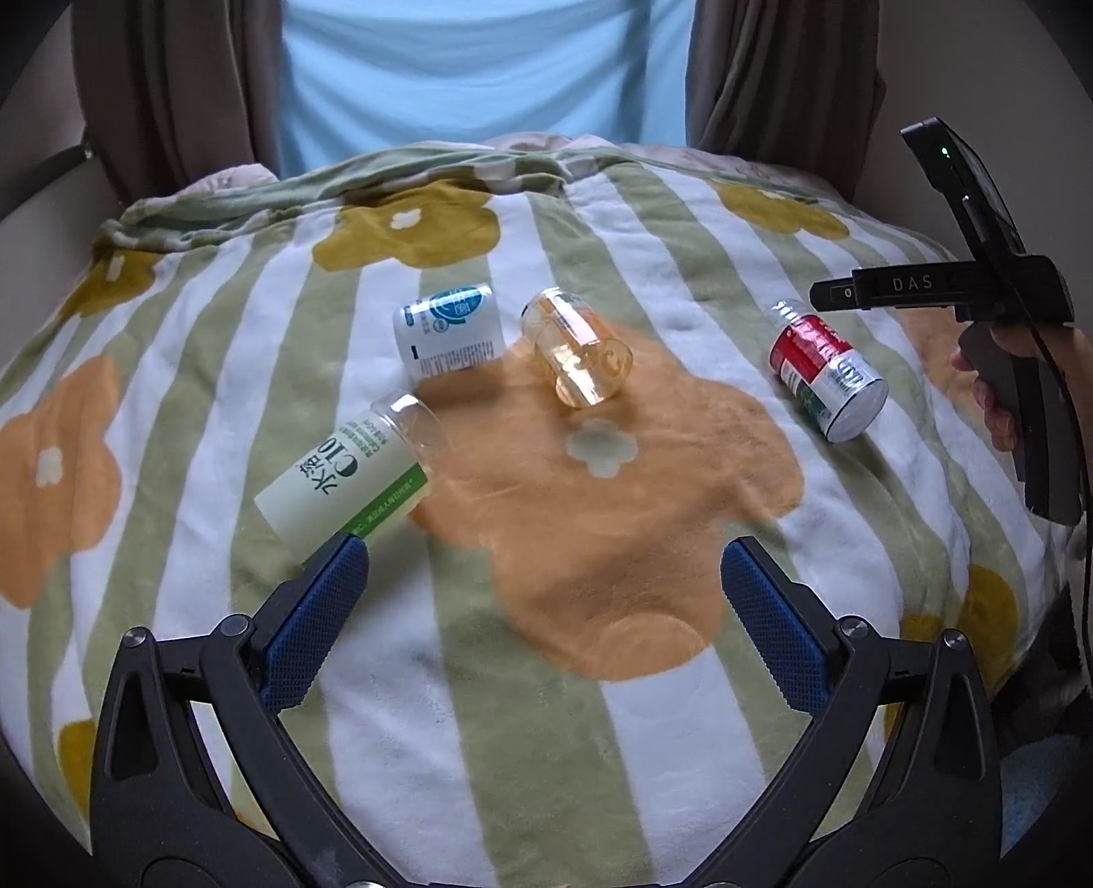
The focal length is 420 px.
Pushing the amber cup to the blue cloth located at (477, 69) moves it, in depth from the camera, farther
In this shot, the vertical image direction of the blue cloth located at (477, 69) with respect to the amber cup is up.
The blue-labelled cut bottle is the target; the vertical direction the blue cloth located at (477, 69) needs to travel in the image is down.
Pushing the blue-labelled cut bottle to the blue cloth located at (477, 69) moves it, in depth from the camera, farther
